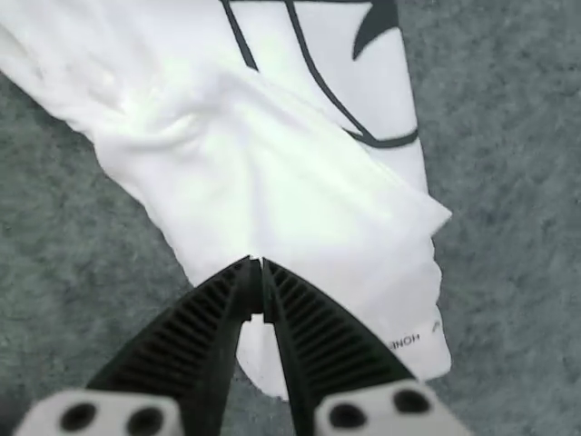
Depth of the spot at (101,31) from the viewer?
14.7 cm
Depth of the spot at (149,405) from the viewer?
7.5 cm
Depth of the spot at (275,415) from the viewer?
24.0 cm
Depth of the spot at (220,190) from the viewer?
15.9 cm
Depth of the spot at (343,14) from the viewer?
15.0 cm
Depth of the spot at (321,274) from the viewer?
16.5 cm
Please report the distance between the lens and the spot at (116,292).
19.6 cm
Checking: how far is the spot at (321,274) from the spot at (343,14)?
9.8 cm
